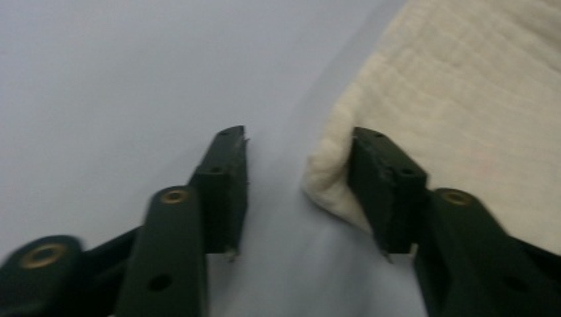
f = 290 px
the spot at pixel (287, 35) ↔ the cloth seen at (478, 99) distance ... 9.7 centimetres.
camera-to-cloth seen at (478, 99) distance ... 13.6 centimetres.
the spot at pixel (439, 209) vs the spot at pixel (287, 35) farther ... The spot at pixel (287, 35).
depth at the spot at pixel (343, 64) ... 14.0 centimetres.
camera range to the spot at pixel (273, 211) ... 11.0 centimetres.
